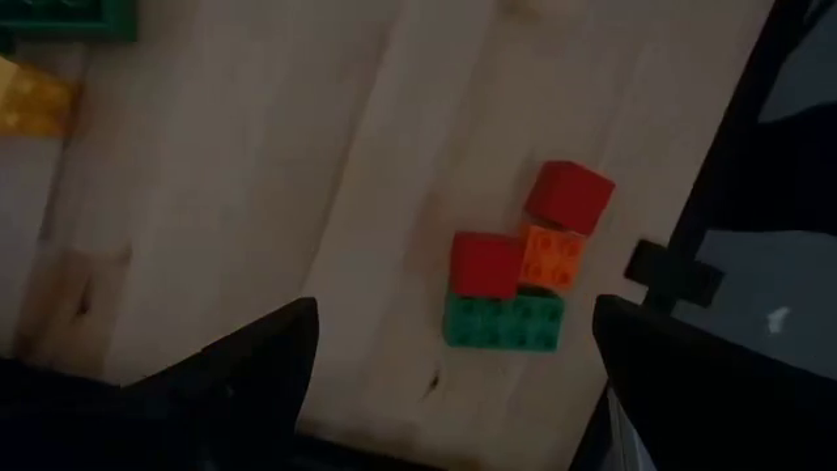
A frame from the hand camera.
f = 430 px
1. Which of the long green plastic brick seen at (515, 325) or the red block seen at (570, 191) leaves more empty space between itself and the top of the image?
The long green plastic brick
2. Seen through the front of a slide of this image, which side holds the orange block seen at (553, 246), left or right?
Right
